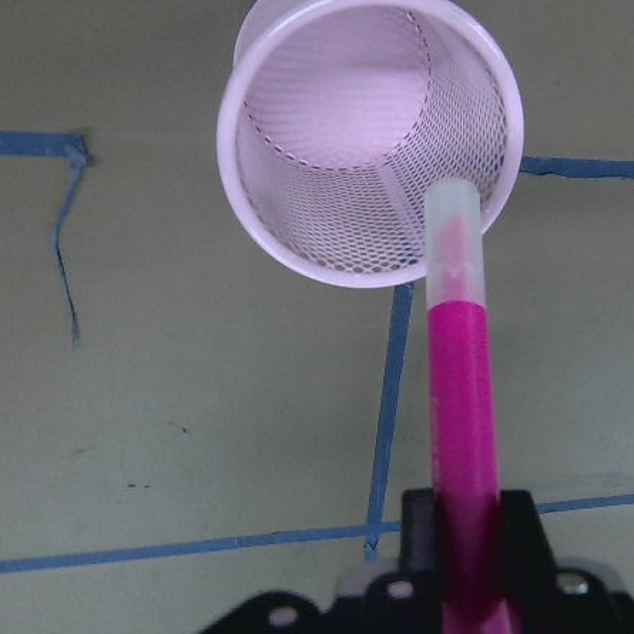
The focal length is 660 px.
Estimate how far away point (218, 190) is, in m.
0.289
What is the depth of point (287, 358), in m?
0.344
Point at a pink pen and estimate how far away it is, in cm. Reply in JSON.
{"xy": [466, 485], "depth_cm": 14.7}
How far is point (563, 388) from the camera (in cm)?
40.2
